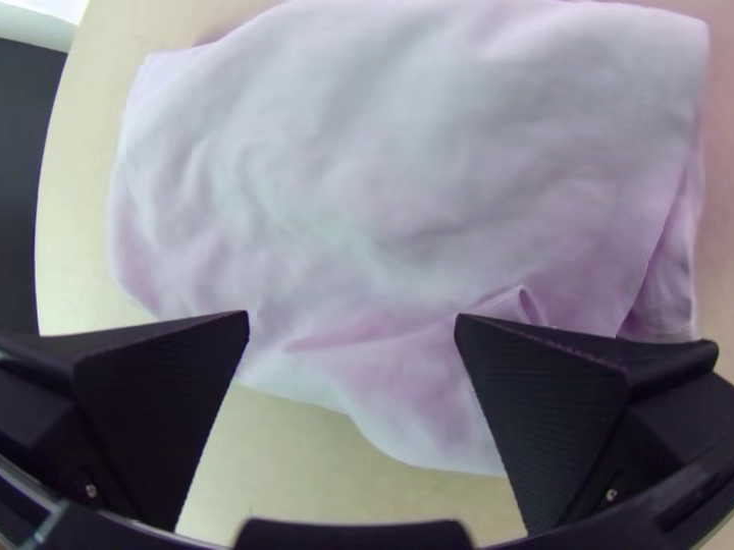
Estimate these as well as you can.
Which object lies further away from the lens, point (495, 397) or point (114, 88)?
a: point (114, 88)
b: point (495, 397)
a: point (114, 88)
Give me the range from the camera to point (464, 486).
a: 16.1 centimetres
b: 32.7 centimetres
a: 16.1 centimetres
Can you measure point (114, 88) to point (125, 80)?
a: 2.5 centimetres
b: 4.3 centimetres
a: 2.5 centimetres
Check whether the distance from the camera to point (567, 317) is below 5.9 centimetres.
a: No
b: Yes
a: No
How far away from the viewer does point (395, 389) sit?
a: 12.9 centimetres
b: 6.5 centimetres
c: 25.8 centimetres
a: 12.9 centimetres
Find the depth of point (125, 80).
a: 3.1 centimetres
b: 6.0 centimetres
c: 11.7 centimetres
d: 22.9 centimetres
d: 22.9 centimetres
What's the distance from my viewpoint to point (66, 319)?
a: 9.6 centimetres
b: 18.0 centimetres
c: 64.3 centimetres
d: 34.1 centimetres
d: 34.1 centimetres
